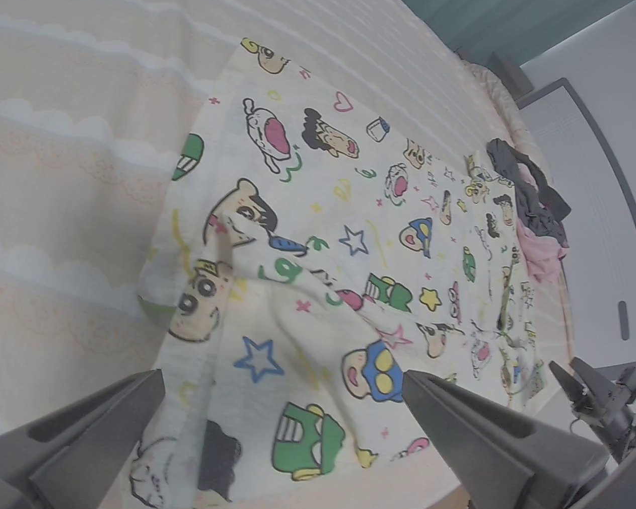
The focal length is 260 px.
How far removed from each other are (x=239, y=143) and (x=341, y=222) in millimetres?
90

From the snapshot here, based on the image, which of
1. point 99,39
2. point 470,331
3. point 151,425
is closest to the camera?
point 151,425

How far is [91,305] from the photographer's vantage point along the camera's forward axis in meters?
0.087

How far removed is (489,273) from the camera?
349 millimetres

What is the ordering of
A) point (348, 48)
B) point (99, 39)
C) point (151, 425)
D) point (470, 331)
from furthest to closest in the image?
point (348, 48) > point (470, 331) > point (99, 39) > point (151, 425)

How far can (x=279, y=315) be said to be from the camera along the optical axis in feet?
0.435

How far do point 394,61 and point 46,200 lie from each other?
1.725 ft

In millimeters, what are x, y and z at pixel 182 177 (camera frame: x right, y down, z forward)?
(-73, -42, 126)

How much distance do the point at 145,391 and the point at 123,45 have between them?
0.217 metres

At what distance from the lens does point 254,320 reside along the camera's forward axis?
5.09 inches

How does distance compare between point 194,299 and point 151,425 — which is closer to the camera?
point 151,425

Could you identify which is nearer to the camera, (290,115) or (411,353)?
(411,353)

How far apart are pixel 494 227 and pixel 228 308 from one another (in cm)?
44.5

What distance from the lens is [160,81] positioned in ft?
0.436

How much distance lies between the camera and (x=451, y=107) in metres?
0.518

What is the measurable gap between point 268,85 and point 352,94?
0.116 metres

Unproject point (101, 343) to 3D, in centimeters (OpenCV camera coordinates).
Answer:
(-9.1, 3.9, 8.5)

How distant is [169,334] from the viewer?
0.327 ft

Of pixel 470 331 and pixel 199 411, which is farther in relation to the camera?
pixel 470 331

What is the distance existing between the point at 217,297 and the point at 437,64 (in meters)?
0.843

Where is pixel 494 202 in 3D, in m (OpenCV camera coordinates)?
(0.327, -0.093, 0.435)

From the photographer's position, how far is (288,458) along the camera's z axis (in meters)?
0.108

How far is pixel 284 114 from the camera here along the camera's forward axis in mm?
186
